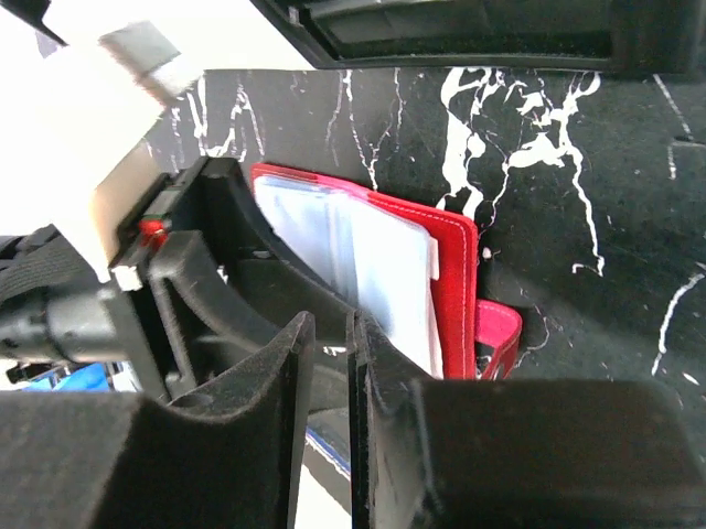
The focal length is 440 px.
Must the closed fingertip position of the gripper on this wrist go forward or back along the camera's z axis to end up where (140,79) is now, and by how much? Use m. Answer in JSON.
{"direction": "back", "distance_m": 0.031}

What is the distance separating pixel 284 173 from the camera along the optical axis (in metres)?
0.250

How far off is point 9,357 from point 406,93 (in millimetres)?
198

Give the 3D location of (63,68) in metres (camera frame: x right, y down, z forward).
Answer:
(-0.079, -0.054, 0.117)

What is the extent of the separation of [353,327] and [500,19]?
87mm

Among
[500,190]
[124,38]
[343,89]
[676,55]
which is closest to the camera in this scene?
[676,55]

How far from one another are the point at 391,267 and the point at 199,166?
3.80 inches

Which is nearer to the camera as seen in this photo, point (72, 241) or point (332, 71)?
point (72, 241)

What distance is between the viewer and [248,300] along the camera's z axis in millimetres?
224

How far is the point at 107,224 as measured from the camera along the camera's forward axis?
5.56 inches

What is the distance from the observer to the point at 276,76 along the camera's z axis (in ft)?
0.754

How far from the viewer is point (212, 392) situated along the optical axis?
0.250 feet

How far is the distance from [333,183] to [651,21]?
0.155m

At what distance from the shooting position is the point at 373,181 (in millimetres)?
208

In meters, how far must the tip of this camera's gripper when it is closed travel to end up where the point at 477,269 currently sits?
0.072

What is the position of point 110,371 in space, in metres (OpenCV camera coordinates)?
(-0.489, 0.208, 0.867)

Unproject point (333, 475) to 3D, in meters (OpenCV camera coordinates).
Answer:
(-0.016, 0.166, 0.346)

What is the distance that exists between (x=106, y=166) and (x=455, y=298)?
5.47 inches

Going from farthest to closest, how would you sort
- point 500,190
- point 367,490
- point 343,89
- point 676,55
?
point 343,89, point 500,190, point 676,55, point 367,490

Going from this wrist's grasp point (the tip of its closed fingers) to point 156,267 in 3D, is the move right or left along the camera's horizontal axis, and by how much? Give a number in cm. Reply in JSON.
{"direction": "left", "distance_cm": 5.5}

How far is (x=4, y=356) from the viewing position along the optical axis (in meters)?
0.177

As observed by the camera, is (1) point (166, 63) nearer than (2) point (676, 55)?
No

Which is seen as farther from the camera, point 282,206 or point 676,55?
point 282,206

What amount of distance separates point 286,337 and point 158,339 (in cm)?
7.8

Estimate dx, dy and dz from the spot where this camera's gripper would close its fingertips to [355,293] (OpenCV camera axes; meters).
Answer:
(0.009, -0.003, 0.086)

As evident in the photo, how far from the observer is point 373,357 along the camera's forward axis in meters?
0.097

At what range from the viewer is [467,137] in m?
0.166
